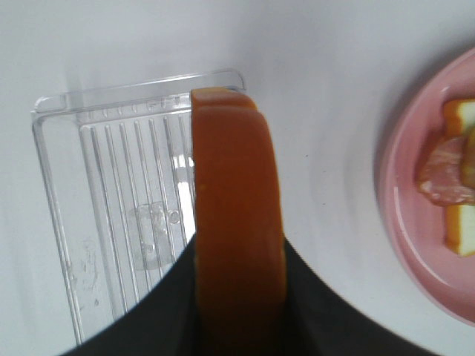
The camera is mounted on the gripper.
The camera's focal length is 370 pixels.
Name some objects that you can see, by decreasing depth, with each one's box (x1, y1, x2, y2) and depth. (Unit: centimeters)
clear plastic tray: [33, 70, 245, 344], 28.3 cm
pink plate: [379, 48, 475, 325], 28.0 cm

